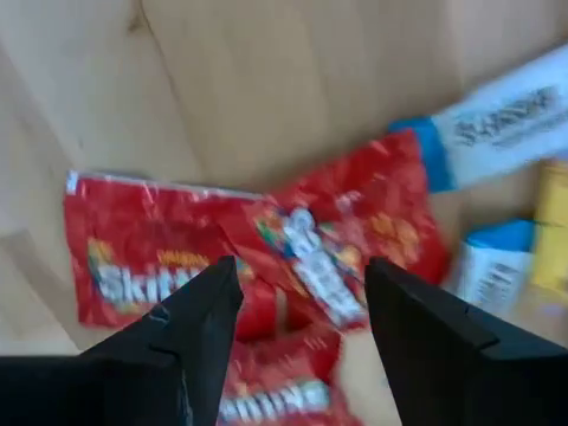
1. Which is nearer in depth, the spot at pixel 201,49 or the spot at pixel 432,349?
the spot at pixel 432,349
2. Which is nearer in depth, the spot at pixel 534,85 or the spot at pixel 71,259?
the spot at pixel 534,85
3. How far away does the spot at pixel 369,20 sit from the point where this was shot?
about 0.117 metres
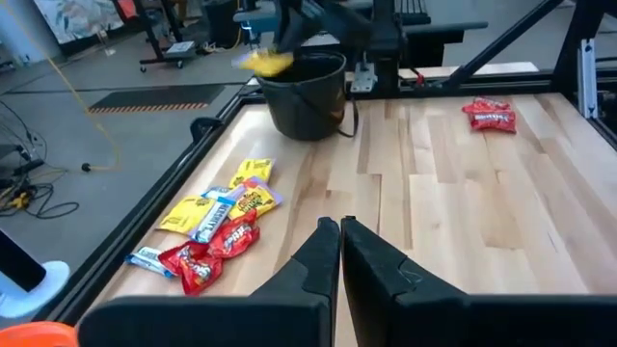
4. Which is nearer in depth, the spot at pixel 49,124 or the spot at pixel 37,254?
the spot at pixel 37,254
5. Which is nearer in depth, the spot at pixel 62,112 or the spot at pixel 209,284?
the spot at pixel 209,284
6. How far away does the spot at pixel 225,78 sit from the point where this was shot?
about 3.421 metres
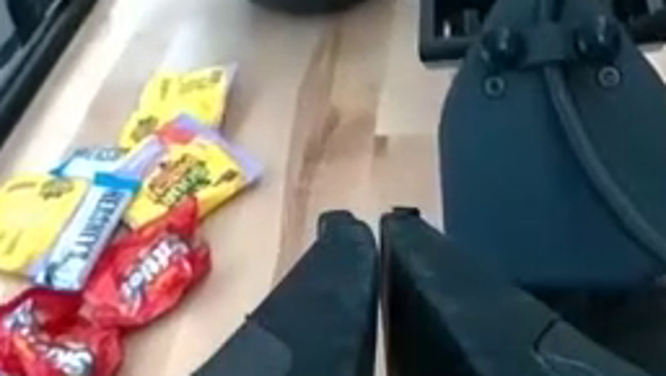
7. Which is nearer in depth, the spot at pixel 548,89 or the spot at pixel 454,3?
the spot at pixel 548,89
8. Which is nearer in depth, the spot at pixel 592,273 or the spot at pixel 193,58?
the spot at pixel 592,273
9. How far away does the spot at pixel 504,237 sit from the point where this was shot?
about 0.208 metres
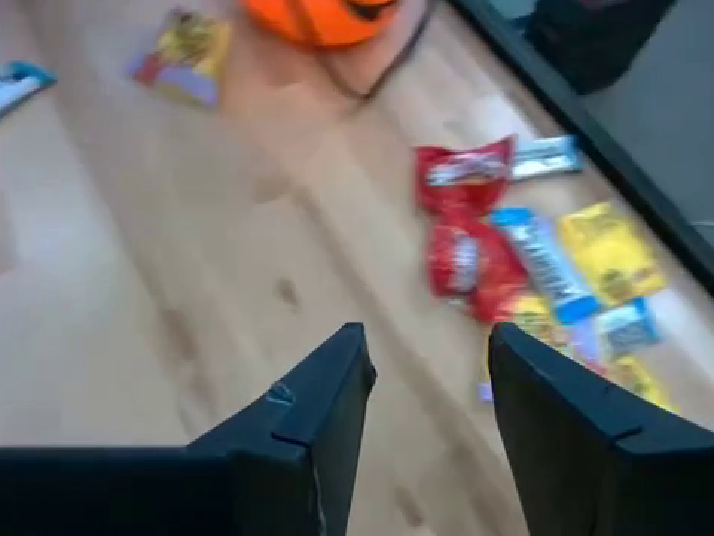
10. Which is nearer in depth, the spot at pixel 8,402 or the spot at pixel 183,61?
the spot at pixel 8,402
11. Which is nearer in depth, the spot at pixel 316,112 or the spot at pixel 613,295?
the spot at pixel 613,295
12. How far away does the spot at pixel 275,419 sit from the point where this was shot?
about 0.065 metres
